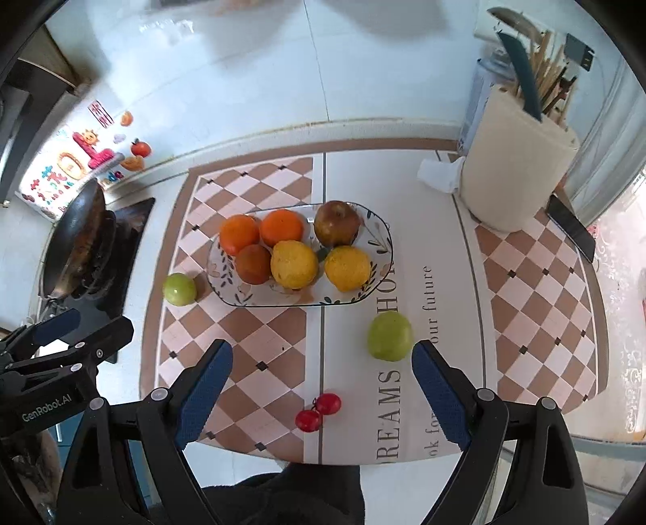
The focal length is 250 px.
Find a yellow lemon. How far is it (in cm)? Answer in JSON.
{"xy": [294, 263], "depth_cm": 30.1}
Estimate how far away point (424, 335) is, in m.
0.306
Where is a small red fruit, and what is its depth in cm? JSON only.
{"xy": [308, 420], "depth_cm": 26.8}
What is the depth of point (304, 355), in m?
0.322
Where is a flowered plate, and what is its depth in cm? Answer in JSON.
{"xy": [373, 239], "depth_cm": 35.2}
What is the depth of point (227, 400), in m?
0.311
